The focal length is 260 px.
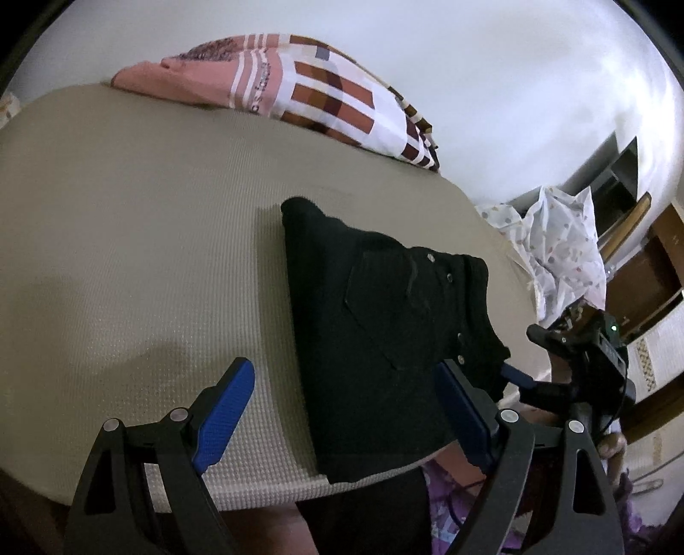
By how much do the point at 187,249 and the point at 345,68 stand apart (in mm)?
468

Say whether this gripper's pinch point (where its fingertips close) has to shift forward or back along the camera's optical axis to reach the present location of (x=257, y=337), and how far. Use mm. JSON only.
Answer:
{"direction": "forward", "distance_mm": 46}

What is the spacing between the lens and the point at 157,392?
0.397ft

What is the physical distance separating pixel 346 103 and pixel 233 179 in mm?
259

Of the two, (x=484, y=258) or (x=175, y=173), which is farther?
(x=484, y=258)

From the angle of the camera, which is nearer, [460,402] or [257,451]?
[460,402]

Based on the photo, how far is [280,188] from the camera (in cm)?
27.4

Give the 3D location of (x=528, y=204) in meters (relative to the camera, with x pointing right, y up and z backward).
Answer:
(0.816, 0.375, -0.905)

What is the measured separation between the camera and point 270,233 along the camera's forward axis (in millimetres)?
232

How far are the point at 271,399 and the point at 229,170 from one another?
0.775ft

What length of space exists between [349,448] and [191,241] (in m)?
0.191

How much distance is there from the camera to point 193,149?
24.0cm

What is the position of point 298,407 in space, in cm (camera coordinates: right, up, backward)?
(-3.0, -7.9, -16.4)

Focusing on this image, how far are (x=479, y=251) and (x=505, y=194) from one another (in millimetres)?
628

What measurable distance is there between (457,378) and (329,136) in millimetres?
441

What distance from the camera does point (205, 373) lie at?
0.473 ft

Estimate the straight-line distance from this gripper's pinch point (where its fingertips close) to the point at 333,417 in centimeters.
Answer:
4.6

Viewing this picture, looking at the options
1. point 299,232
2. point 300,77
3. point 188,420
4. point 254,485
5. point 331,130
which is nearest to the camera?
point 188,420

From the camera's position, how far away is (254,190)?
0.251 m

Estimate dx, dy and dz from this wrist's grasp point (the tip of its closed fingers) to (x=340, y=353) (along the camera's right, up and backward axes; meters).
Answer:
(-0.001, -0.007, -0.039)

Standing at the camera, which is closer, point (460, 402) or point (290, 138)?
point (460, 402)

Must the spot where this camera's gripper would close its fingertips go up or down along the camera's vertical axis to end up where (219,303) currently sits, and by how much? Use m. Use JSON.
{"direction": "up", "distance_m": 0.025}

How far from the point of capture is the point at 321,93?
13.22 inches

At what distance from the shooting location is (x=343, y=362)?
16.7cm

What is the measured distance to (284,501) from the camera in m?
0.124

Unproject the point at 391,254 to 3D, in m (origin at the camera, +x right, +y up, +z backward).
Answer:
(0.043, 0.031, -0.229)

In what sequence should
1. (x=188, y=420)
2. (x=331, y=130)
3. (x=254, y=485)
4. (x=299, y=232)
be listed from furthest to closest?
(x=331, y=130)
(x=299, y=232)
(x=254, y=485)
(x=188, y=420)
